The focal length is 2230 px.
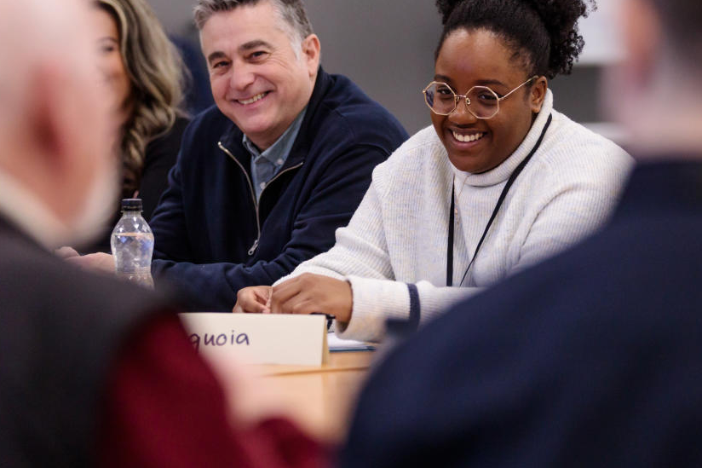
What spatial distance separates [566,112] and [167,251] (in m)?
4.39

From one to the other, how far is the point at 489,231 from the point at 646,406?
3.73 meters

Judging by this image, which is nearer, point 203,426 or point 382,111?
point 203,426

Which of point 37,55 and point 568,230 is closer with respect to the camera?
point 37,55

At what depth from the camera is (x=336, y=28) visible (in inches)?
428

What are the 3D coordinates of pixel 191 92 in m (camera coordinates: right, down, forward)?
(-0.59, -0.52, 8.27)

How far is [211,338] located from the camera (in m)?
4.17

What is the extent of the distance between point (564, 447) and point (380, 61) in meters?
9.71

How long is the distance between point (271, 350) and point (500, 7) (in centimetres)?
122

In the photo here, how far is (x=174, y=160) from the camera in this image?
691cm

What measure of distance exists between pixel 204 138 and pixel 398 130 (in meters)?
0.66

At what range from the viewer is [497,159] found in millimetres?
5013

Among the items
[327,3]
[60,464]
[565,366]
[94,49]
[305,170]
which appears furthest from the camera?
[327,3]

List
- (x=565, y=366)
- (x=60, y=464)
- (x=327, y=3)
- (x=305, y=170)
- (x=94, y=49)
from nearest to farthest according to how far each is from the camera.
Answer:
(x=565, y=366), (x=60, y=464), (x=94, y=49), (x=305, y=170), (x=327, y=3)

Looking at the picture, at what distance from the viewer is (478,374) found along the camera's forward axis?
1298mm

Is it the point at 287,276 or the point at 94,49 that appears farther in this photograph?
the point at 287,276

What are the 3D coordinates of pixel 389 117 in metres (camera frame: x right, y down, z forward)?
(0.11, -0.33, 6.33)

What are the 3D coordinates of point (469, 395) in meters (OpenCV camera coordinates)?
(0.07, 0.09, 1.29)

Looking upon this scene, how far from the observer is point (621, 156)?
193 inches

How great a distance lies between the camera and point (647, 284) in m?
1.28

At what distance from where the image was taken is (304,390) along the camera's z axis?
12.2ft

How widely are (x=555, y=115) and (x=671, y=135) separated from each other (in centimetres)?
381

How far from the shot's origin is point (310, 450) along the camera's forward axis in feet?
6.69
